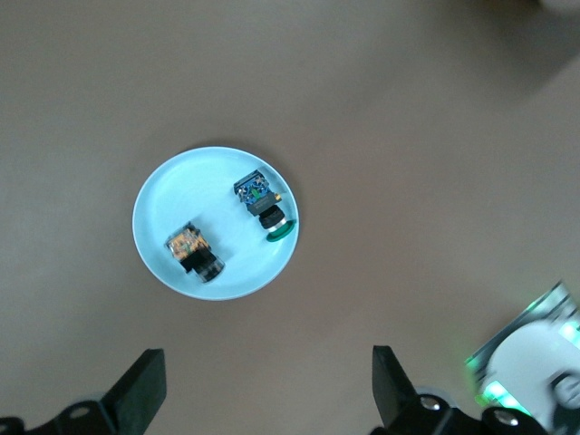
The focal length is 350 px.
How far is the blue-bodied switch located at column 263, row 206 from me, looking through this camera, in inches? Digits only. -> 15.2
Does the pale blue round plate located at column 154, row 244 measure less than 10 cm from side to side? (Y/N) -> N
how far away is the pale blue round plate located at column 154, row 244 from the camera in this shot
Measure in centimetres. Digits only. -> 40.4
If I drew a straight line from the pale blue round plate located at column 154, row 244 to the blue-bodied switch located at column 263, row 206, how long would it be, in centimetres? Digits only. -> 13.5
